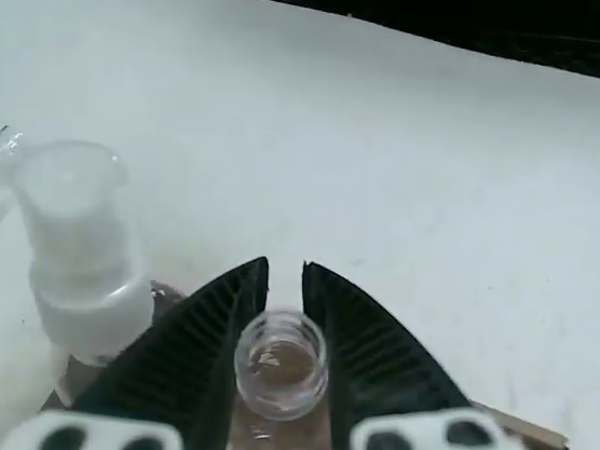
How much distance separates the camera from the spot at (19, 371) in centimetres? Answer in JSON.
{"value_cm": 22.1}
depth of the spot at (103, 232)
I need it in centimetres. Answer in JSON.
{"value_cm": 9.0}
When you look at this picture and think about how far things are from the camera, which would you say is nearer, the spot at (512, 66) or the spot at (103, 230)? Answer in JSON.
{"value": "spot at (103, 230)"}
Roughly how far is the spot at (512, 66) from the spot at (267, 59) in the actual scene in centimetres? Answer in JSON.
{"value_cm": 17.5}
